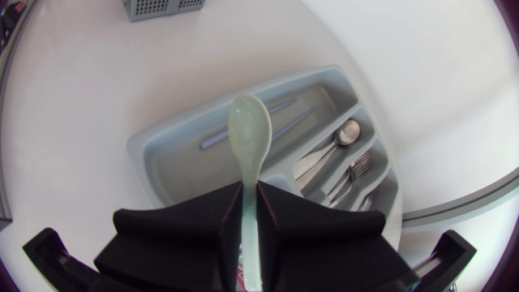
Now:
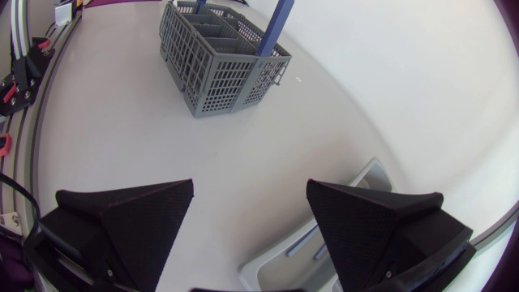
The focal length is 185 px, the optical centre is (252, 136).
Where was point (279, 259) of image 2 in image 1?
[188, 149]
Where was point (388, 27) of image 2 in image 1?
out of view
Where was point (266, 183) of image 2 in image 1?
[188, 70]
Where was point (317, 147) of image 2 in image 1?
[263, 48]
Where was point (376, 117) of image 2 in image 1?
[351, 44]
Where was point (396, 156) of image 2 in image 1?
[373, 87]
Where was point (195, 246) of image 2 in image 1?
[101, 127]
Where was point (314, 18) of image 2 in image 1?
out of view
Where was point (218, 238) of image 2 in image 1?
[124, 119]
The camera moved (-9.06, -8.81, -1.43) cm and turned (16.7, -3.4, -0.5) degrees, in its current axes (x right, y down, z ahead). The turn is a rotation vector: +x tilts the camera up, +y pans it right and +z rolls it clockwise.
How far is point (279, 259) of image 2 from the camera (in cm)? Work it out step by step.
In image 1: (188, 149)
Lens distortion: too large to triangulate
Estimated depth ≈ 19.5 cm
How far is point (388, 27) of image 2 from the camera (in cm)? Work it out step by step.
In image 1: out of view, so can't triangulate
Estimated depth ≈ 44.9 cm
